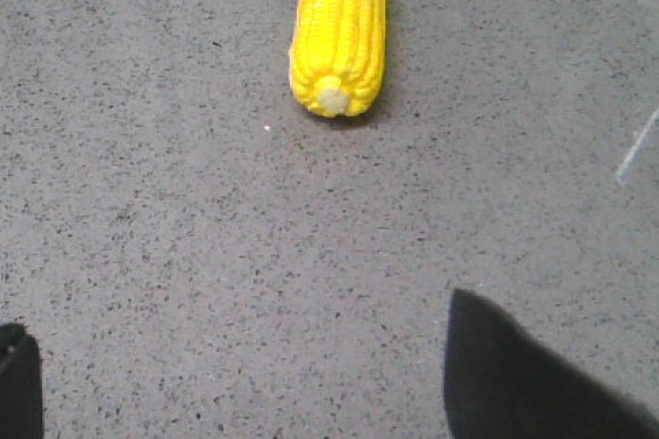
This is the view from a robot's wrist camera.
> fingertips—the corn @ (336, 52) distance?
From the fingertips, the distance to the corn @ (336, 52) comes to 24.7 centimeters.
